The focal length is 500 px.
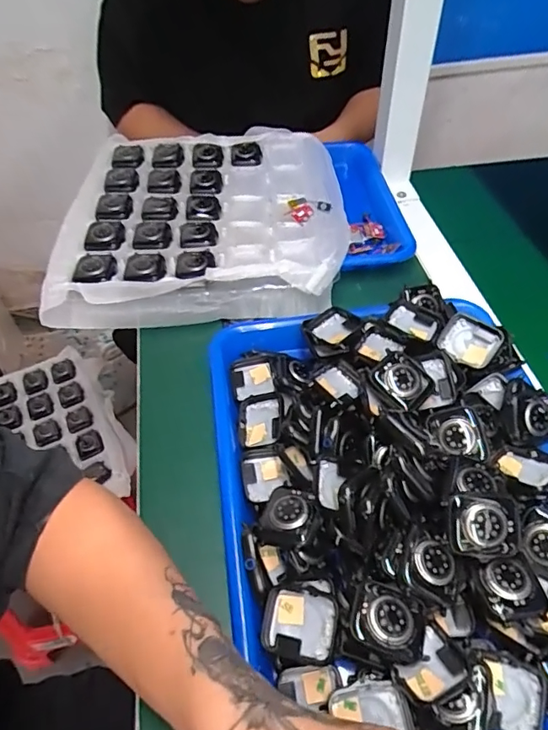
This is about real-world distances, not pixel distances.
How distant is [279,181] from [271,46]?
0.412m

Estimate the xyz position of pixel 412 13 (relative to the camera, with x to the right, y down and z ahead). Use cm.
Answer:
(13.2, -33.4, 47.7)

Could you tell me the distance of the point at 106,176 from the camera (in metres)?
0.586

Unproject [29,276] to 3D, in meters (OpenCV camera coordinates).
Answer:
(-0.650, -0.237, 1.340)

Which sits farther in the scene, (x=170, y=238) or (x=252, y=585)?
(x=170, y=238)

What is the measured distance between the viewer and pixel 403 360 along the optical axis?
1.215 feet

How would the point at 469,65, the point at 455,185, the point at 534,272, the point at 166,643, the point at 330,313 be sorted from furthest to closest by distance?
1. the point at 469,65
2. the point at 534,272
3. the point at 455,185
4. the point at 330,313
5. the point at 166,643

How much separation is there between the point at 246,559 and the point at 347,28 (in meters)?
0.794

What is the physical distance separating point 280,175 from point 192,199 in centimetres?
10.8

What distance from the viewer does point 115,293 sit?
1.500 ft

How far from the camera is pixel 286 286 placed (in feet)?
1.515

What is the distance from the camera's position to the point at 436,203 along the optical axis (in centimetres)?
70.6

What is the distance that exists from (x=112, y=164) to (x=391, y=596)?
0.560m

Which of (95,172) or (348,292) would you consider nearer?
(348,292)

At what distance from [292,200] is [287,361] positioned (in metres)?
0.240

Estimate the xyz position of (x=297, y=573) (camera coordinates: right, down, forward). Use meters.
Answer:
(0.014, 0.130, 0.313)

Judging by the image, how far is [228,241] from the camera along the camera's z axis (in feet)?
1.674

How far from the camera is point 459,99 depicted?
1.232 meters

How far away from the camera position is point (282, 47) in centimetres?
85.2

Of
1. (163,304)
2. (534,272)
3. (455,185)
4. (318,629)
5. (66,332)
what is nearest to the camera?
(318,629)

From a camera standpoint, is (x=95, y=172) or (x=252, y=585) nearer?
(x=252, y=585)

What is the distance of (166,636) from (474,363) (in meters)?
0.286

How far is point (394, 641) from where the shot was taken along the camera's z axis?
27.3 cm
